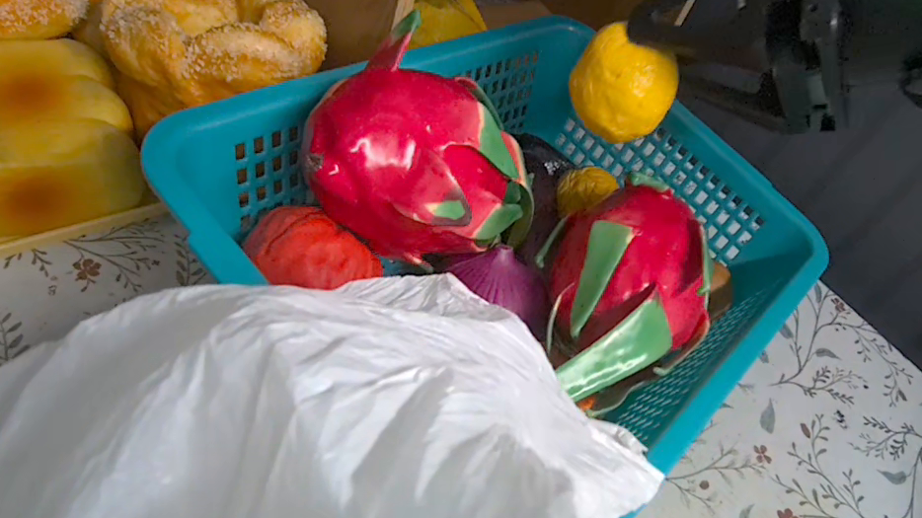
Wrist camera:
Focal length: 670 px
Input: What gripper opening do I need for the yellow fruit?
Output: 5.3 centimetres
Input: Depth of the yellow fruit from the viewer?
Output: 34.3 centimetres
